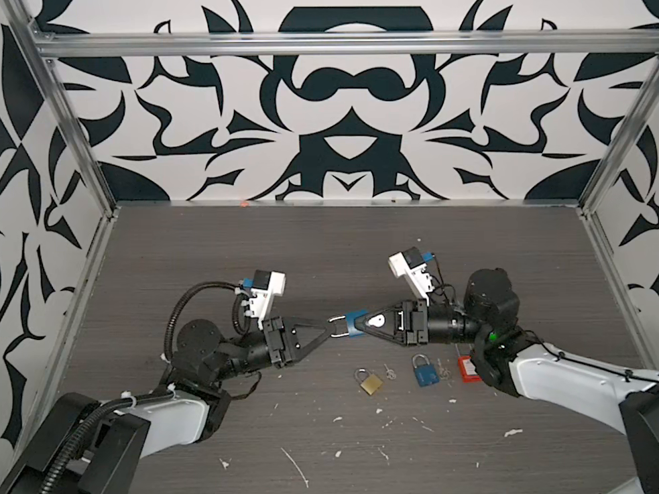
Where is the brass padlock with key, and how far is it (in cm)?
(369, 383), 94.7 cm
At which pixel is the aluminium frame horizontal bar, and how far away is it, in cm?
(364, 43), 95.7 cm
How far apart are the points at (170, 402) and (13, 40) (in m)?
0.754
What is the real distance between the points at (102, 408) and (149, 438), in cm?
6.4
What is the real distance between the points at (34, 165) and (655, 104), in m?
1.247
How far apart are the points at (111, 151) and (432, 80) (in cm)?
72.8
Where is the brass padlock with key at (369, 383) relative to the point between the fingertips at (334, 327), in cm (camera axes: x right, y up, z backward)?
6.8, -13.0, -19.0
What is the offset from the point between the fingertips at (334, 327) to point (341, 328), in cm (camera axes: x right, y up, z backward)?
1.0, -0.2, 0.2
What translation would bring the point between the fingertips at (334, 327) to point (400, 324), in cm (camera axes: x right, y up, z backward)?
9.5, 0.7, 2.0
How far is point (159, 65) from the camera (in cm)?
100.6
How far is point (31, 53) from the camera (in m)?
0.954
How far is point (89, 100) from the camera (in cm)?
106.2
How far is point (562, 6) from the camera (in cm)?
91.8
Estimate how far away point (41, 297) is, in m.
1.014
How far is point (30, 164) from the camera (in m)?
0.977
